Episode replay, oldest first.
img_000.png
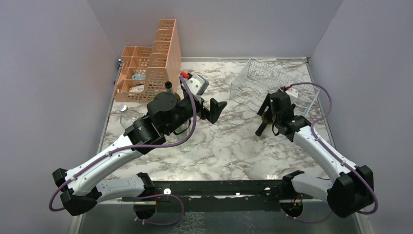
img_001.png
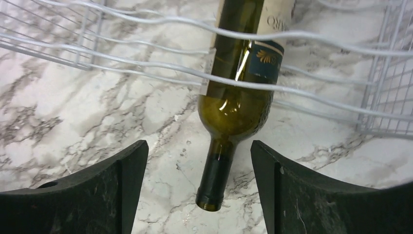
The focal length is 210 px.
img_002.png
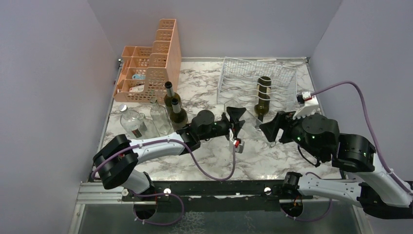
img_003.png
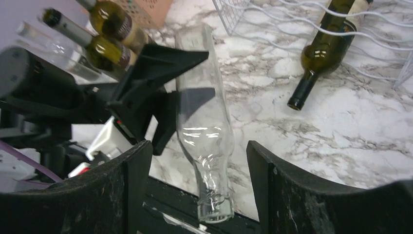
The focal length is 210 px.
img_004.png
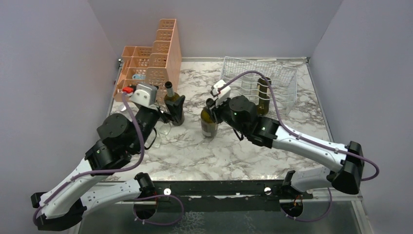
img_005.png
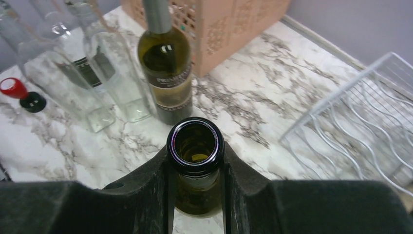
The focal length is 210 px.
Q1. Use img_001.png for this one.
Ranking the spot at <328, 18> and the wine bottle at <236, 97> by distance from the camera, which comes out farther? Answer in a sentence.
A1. It's the spot at <328, 18>.

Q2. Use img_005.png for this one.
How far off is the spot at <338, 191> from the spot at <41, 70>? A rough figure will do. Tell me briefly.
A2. Roughly 340 millimeters in a straight line.

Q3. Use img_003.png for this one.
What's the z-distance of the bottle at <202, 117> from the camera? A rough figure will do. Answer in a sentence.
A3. That's 228 millimeters.

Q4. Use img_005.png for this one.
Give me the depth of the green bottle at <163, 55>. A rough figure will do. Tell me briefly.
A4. Maybe 264 millimeters.

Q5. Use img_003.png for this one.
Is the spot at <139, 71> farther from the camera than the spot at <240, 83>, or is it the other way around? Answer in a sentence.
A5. The spot at <240, 83> is the more distant one.

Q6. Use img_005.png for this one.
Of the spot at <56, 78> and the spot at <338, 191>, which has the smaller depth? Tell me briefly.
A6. The spot at <338, 191>, it seems.

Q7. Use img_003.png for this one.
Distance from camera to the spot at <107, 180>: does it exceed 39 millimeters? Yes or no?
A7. Yes

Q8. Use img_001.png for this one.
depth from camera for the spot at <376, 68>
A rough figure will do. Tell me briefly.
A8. 233 millimeters.

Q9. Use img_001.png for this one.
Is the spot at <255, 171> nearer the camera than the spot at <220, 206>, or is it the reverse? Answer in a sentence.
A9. Pretty sure it's the spot at <255, 171>.

